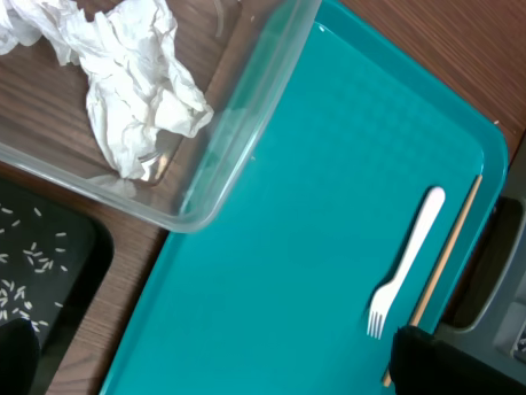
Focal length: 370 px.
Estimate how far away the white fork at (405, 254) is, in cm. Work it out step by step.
True span: about 16.1 cm
Opposite edges: (368, 335), (437, 187)
Span in pixels = sqrt((437 - 368)^2 + (335 - 187)^2) = 163 px
Distance = focal length * true span / span in pixels = 370 * 16.1 / 163 = 36.5 cm
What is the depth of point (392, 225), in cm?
36.4
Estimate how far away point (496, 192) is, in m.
0.384
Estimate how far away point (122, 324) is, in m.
0.294
